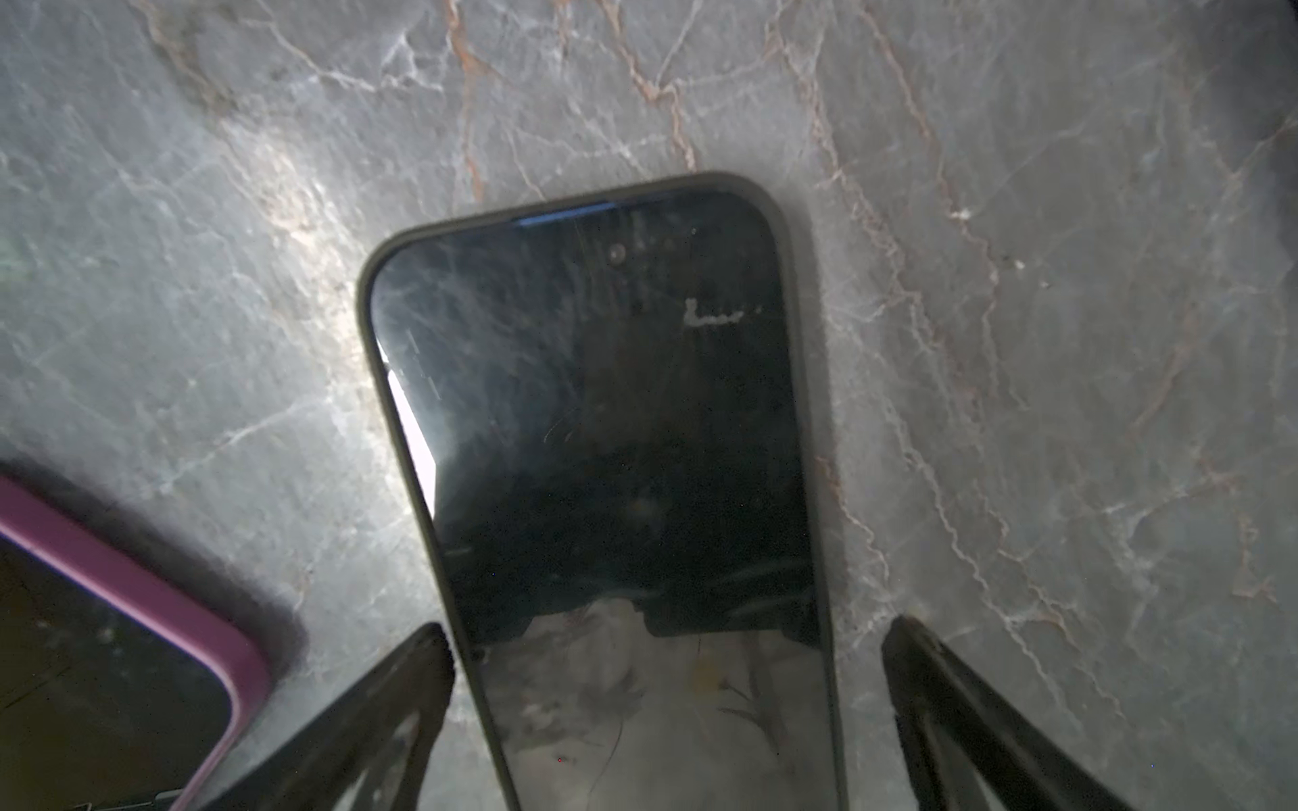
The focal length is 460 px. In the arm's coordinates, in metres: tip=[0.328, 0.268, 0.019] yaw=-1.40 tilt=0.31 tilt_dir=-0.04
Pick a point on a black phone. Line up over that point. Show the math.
Black phone: at (579, 333)
Spot straight below the gripper: (660, 648)
Error right in the image ≈ -0.014 m
Error up in the image ≈ 0.061 m
Image right, in the arm's axes = (cos(yaw), sin(yaw)) = (cos(-1.40), sin(-1.40)) = (0.170, -0.985)
Image up, in the arm's axes = (-sin(yaw), cos(yaw)) = (0.985, 0.170)
Move = error right × image right + error up × image up = -0.014 × (0.170, -0.985) + 0.061 × (0.985, 0.170) = (0.058, 0.024) m
New position = tip + move = (0.328, 0.268) + (0.058, 0.024) = (0.386, 0.292) m
Distance to move = √(0.058² + 0.024²) = 0.063 m
Already lined up (within 0.02 m)? 0.063 ≥ 0.02, so no
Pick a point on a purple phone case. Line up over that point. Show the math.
Purple phone case: at (245, 680)
Spot straight below the gripper: (660, 648)
Error right in the image ≈ -0.083 m
Error up in the image ≈ -0.003 m
Image right, in the arm's axes = (cos(yaw), sin(yaw)) = (cos(-1.40), sin(-1.40)) = (0.170, -0.985)
Image up, in the arm's axes = (-sin(yaw), cos(yaw)) = (0.985, 0.170)
Move = error right × image right + error up × image up = -0.083 × (0.170, -0.985) + (-0.003) × (0.985, 0.170) = (-0.017, 0.081) m
New position = tip + move = (0.328, 0.268) + (-0.017, 0.081) = (0.311, 0.349) m
Distance to move = √((-0.017)² + 0.081²) = 0.083 m
Already lined up (within 0.02 m)? 0.083 ≥ 0.02, so no
